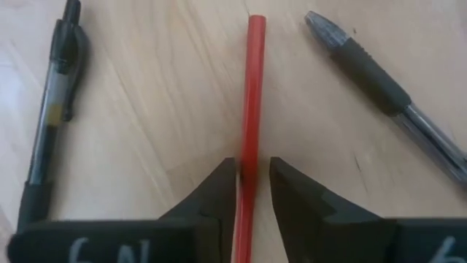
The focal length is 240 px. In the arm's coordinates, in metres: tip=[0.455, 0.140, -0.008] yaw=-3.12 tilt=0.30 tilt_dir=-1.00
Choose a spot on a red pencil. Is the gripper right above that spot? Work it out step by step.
Red pencil: pixel (250, 146)
Where the gripper would land: (256, 170)
Error right in the picture ~ -0.003 m
Error up in the picture ~ 0.011 m
Picture right, in the arm's axes = (cos(yaw), sin(yaw)) = (cos(-3.12), sin(-3.12)) = (-1.000, -0.022)
Picture up, in the arm's axes = (-sin(yaw), cos(yaw)) = (0.022, -1.000)
Move = error right * picture right + error up * picture up = -0.003 * (-1.000, -0.022) + 0.011 * (0.022, -1.000) = (0.003, -0.011) m
Target = tip + move = (0.455, 0.140) + (0.003, -0.011) = (0.458, 0.129) m
Distance to move = sqrt(0.003**2 + (-0.011)**2) = 0.011 m
Lined up (within 0.02 m)? 0.011 < 0.02, so yes
